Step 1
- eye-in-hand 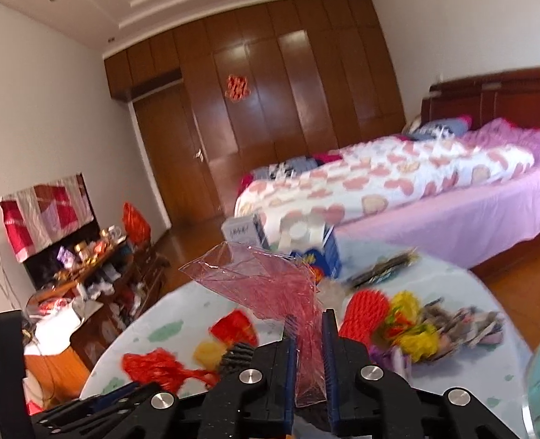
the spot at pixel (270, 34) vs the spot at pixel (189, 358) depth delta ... 2.73 m
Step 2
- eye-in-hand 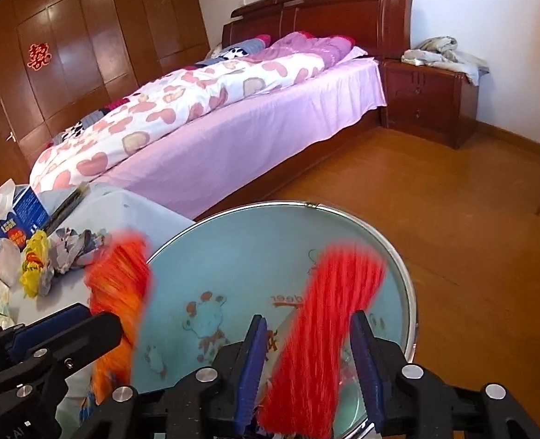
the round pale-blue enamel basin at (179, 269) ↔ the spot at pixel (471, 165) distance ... 1.56 m
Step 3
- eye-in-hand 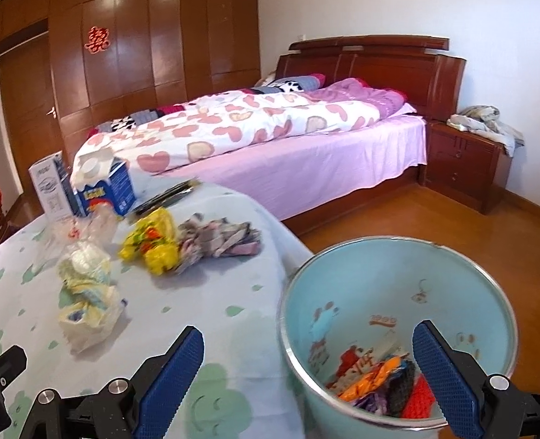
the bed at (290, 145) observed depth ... 1.21 m
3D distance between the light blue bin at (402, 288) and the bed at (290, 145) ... 0.98 m
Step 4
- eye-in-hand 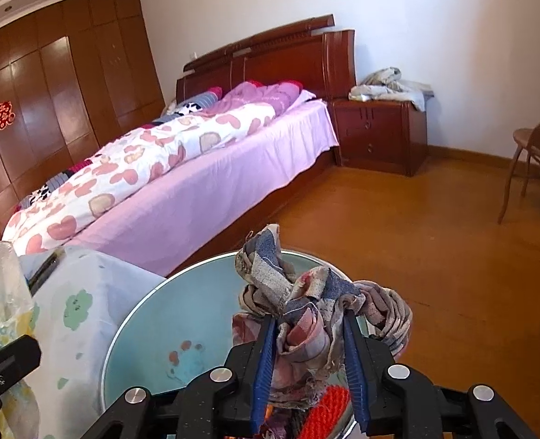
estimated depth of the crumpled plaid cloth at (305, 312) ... 0.10 m
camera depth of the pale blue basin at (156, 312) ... 0.26 m
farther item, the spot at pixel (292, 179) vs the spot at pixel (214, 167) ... the spot at pixel (292, 179)
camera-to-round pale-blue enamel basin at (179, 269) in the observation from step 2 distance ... 0.26 m
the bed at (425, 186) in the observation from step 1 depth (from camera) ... 1.05 m
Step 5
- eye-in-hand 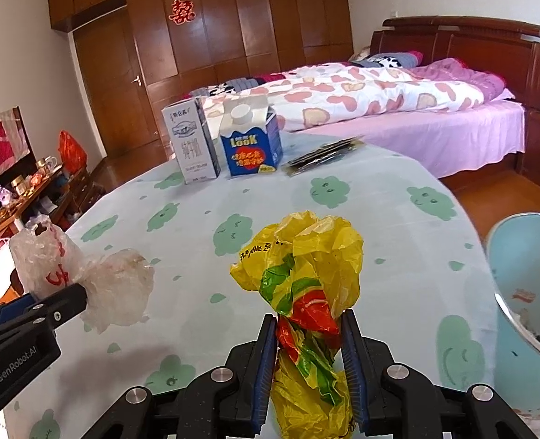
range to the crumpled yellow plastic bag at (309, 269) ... 0.10 m
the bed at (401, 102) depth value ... 1.09 m
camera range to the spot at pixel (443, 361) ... 0.13 m
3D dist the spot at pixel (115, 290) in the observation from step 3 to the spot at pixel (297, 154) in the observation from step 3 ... 1.05 m
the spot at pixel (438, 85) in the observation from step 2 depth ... 1.26 m
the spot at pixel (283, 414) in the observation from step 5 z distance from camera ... 0.09 m
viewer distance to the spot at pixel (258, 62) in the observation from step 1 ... 3.17 m
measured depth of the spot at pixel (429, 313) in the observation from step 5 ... 0.16 m
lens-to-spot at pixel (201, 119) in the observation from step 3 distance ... 1.31 m
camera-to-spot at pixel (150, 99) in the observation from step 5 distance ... 3.02 m
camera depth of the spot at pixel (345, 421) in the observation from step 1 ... 0.06 m
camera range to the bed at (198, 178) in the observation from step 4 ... 1.16 m
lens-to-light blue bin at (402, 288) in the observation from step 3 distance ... 0.33 m
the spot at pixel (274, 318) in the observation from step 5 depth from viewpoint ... 0.11 m
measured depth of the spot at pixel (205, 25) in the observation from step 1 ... 2.98 m
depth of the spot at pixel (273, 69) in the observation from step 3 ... 3.44 m
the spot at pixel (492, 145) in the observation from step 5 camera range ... 1.20 m
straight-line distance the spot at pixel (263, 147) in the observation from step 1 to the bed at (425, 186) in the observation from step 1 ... 2.63 m
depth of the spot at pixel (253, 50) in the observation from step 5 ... 3.04 m
